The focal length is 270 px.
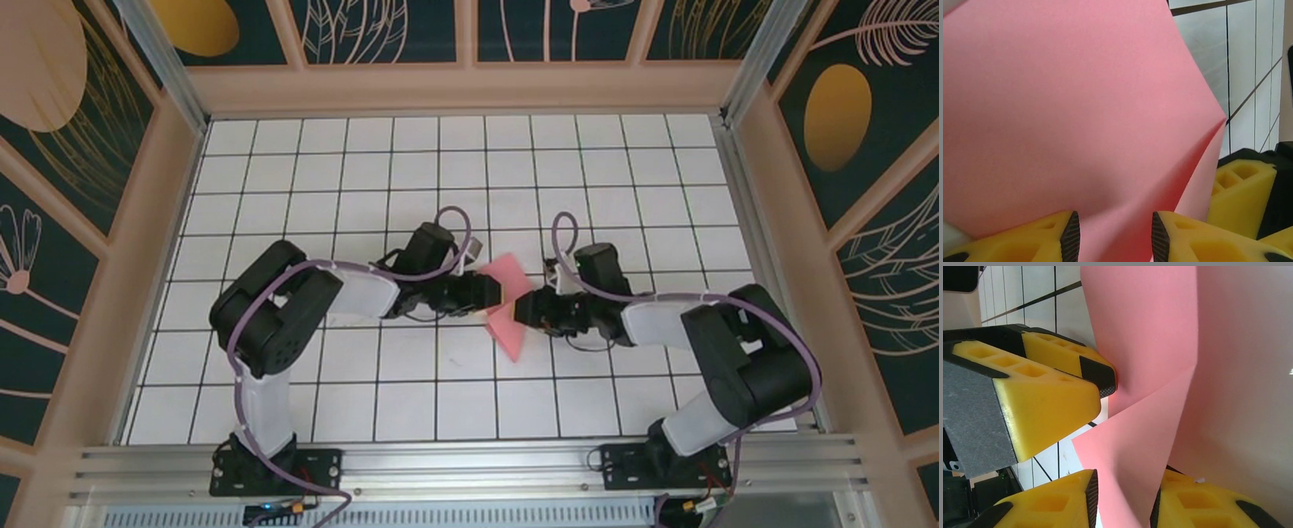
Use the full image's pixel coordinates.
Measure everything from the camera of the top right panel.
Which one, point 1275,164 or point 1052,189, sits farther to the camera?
point 1275,164

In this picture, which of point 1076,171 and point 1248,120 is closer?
point 1076,171

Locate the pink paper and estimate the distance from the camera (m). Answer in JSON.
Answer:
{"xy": [1064, 108], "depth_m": 0.090}

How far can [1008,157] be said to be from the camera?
7.6 centimetres

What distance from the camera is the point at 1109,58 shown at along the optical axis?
0.342 ft

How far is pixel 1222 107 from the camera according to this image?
23.3cm

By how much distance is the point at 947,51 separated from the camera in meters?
0.061

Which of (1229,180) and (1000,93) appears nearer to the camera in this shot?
(1000,93)

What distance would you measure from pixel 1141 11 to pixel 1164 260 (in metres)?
0.097

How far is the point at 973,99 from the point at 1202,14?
0.532 ft

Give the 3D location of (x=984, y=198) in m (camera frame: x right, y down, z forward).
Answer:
(-0.036, 0.018, 0.072)

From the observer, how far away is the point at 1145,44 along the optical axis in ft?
0.395

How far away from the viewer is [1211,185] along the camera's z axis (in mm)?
136

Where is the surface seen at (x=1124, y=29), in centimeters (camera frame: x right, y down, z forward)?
(0.3, -4.1, 10.9)

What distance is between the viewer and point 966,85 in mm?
65

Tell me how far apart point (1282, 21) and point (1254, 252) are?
1.572 ft

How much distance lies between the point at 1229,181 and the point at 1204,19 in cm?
10.9

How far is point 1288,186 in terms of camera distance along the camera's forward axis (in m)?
0.142
